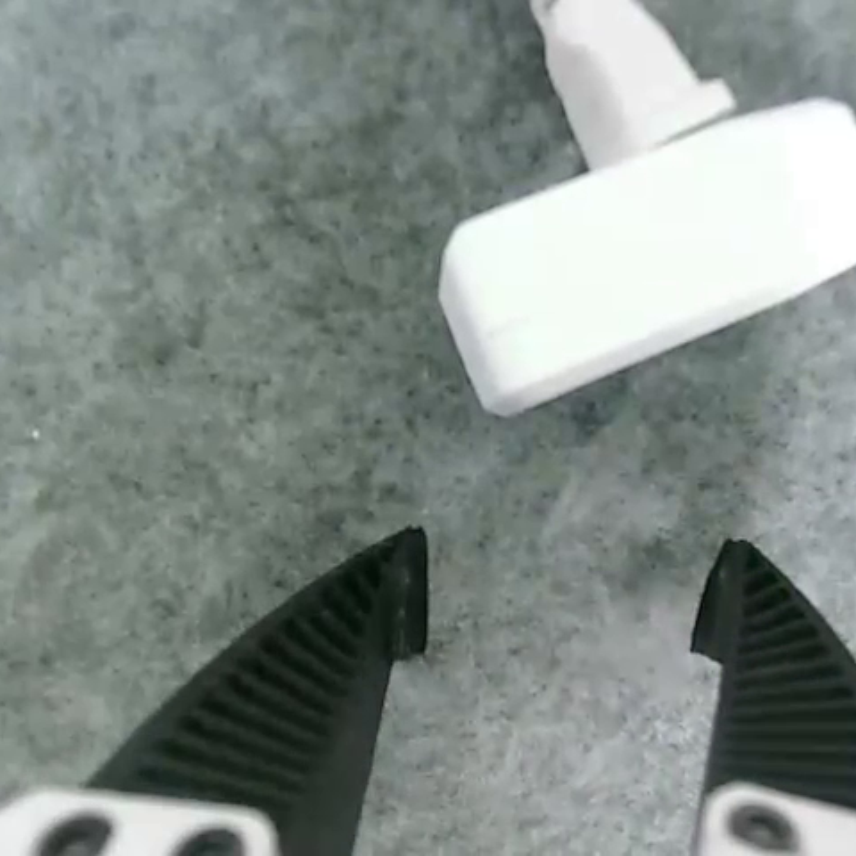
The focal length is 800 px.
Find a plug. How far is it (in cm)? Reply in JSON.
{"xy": [619, 74], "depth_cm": 9.5}
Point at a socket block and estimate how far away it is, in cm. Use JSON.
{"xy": [674, 250], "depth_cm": 8.6}
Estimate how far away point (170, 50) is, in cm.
11.1
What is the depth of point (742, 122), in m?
0.089
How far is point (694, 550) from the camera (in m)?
0.131
